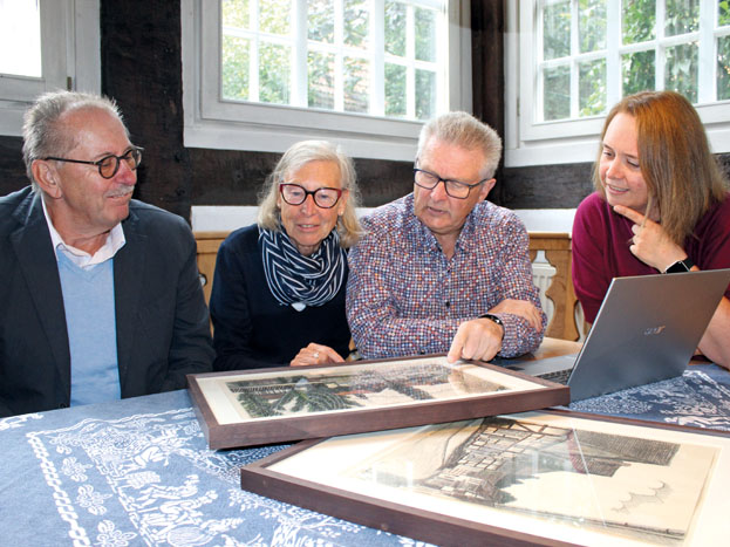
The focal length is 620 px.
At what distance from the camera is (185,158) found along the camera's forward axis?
280cm

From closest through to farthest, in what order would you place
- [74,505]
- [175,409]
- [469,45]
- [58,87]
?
[74,505]
[175,409]
[58,87]
[469,45]

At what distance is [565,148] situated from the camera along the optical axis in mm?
3635

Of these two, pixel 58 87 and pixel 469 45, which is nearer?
pixel 58 87

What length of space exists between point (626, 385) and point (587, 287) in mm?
678

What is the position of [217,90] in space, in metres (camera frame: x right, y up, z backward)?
(-0.69, 0.86, -2.93)

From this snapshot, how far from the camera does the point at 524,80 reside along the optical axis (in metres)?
3.85

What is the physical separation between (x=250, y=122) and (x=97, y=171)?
4.88 feet

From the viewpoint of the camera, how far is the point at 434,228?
1.81 meters

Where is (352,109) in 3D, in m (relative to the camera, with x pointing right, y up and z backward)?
(-0.07, 0.93, -3.52)

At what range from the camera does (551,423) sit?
0.87m

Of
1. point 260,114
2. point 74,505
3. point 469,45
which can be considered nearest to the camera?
point 74,505

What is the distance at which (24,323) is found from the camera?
154 cm

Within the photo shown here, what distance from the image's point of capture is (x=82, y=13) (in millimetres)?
2491

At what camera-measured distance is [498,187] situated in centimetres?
399

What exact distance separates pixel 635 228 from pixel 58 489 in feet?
5.01

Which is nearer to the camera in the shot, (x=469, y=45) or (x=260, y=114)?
(x=260, y=114)

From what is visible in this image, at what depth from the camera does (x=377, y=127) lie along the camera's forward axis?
351cm

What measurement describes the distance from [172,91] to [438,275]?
1559 mm

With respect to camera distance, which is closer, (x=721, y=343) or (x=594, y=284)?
(x=721, y=343)

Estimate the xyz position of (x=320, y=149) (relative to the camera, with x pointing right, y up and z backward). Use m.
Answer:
(-0.13, 0.37, -1.84)

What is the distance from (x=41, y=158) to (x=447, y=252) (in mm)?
1141

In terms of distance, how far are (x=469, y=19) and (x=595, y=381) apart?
3.37 m
